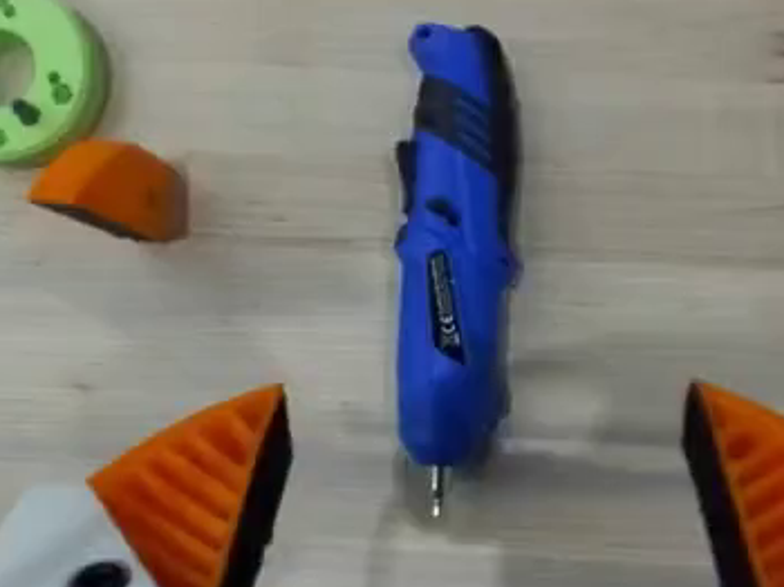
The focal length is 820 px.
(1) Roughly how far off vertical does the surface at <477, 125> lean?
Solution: 79°
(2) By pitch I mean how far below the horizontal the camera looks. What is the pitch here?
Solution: 80°
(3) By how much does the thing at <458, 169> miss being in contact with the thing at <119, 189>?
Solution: 4 inches
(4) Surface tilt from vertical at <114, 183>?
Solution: 7°
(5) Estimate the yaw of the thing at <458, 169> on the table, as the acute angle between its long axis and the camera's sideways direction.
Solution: 90°
